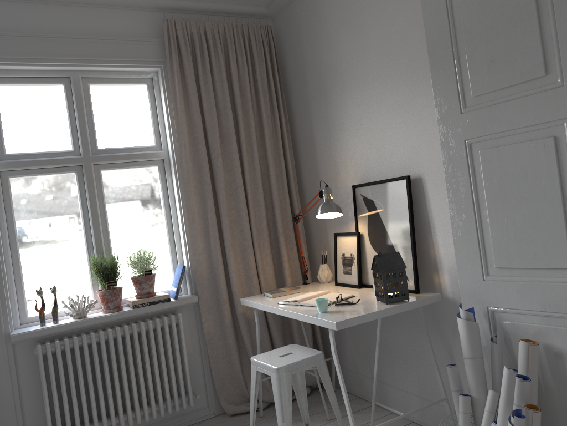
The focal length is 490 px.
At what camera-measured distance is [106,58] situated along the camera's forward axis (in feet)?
10.1

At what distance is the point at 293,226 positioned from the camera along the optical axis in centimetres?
352

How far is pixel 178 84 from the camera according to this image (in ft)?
10.5

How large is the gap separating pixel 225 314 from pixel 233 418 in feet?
2.20

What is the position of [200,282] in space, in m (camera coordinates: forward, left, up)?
(3.23, 0.54, -0.47)

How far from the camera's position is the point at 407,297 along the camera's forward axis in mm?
2405

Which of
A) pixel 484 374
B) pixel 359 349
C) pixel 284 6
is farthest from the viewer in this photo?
pixel 284 6

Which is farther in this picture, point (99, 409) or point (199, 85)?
point (199, 85)

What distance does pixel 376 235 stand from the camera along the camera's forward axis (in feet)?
9.23

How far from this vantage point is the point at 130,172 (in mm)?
3261

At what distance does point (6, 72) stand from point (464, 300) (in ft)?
9.28

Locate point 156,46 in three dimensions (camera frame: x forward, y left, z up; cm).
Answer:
(325, 84, 109)

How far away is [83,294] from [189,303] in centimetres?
64

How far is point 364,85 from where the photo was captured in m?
2.86

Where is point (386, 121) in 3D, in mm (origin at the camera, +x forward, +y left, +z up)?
(2725, -570, 496)

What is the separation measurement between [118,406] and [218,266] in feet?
3.33

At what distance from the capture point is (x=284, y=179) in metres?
3.51

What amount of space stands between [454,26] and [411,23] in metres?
0.43

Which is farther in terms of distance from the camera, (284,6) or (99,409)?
(284,6)

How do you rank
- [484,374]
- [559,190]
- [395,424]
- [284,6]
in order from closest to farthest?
1. [559,190]
2. [484,374]
3. [395,424]
4. [284,6]

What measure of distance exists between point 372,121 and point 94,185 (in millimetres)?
1764

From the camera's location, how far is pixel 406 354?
2817 mm
